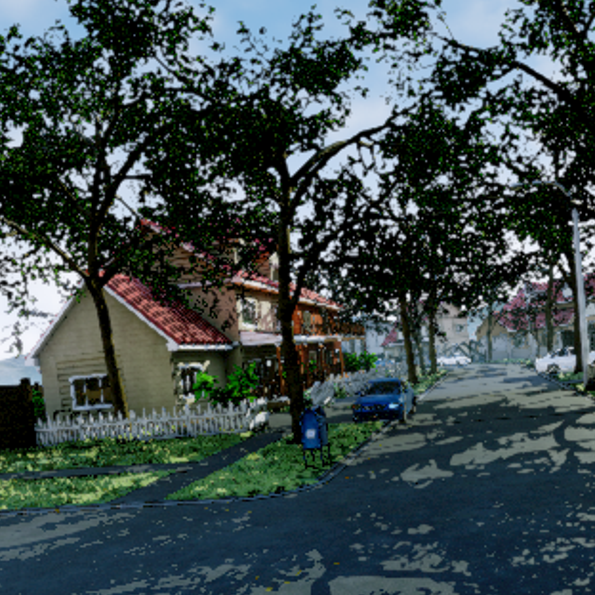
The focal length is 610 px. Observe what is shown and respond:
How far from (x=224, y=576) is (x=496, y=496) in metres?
4.39

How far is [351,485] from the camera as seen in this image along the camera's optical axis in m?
10.8

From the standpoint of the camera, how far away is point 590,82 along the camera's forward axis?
1724 centimetres

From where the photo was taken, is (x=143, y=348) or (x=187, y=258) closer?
(x=143, y=348)

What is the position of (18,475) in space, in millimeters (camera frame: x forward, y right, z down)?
(16466, -7356, 4861)

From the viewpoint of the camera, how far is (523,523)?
723cm

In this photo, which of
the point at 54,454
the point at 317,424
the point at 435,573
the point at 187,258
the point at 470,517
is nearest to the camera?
the point at 435,573

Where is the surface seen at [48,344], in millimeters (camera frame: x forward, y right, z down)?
(26556, -10211, 2205)

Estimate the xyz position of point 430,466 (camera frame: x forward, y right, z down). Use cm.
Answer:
(1172, 268, 344)

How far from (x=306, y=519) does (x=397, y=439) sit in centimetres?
768

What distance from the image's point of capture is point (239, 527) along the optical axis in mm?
8801

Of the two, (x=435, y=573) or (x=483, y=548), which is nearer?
(x=435, y=573)

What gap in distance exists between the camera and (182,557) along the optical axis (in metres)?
7.63

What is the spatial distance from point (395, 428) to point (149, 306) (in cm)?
1250

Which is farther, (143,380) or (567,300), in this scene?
(567,300)

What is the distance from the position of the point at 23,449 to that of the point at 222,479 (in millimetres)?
12028

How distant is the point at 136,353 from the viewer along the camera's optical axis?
25.3 meters

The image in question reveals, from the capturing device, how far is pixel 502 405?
2159cm

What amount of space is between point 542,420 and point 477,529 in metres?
10.3

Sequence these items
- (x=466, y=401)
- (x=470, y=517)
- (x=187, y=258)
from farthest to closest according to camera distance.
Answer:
(x=187, y=258), (x=466, y=401), (x=470, y=517)

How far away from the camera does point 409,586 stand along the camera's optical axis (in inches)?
223

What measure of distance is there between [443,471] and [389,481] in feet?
3.63

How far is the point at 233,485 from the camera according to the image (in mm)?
11793
